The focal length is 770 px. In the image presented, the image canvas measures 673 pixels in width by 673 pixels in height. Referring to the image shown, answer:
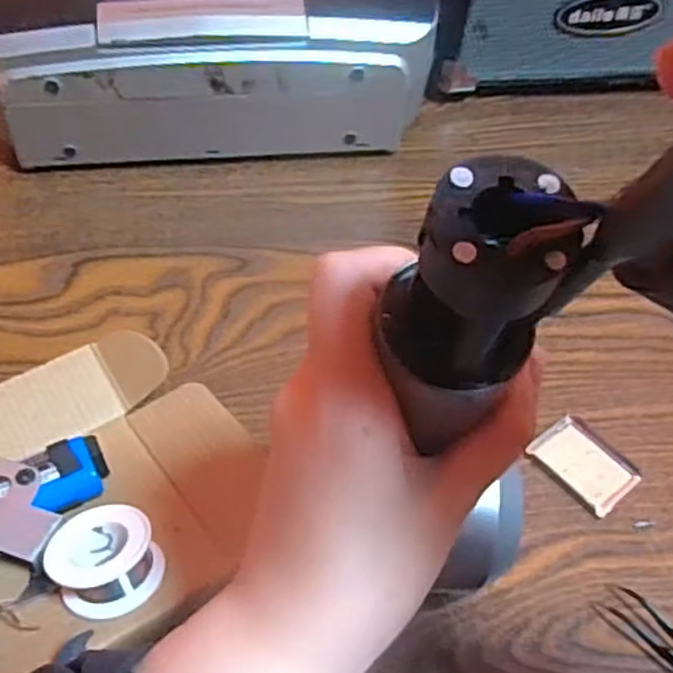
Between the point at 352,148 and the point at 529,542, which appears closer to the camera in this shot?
the point at 529,542

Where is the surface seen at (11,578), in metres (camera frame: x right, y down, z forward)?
(-0.139, 0.103, 0.310)

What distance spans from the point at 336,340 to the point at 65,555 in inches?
6.82

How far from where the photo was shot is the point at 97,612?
0.289m

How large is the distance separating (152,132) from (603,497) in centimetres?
34.0

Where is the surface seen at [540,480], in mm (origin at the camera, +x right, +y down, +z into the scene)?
(104, 75, 391)

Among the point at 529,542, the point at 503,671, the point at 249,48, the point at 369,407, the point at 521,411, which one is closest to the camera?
the point at 369,407

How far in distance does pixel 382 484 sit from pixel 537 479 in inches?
8.70

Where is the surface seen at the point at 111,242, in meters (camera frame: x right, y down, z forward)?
(-0.136, -0.055, 0.469)

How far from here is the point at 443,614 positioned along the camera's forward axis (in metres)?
0.341

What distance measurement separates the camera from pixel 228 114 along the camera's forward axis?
487 millimetres

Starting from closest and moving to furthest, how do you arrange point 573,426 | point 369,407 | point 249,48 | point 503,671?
point 369,407
point 503,671
point 573,426
point 249,48

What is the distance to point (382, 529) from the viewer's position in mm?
197

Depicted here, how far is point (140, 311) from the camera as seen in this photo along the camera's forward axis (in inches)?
17.27

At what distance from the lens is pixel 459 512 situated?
8.31 inches

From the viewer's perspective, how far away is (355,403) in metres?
0.188

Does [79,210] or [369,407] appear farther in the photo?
[79,210]

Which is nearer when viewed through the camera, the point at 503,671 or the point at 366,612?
the point at 366,612

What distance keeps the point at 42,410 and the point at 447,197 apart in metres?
0.291

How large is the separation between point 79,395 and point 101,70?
0.634 ft

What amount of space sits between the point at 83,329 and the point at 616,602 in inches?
12.19

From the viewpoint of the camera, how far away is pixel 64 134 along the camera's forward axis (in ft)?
1.579

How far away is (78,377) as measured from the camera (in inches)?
15.52
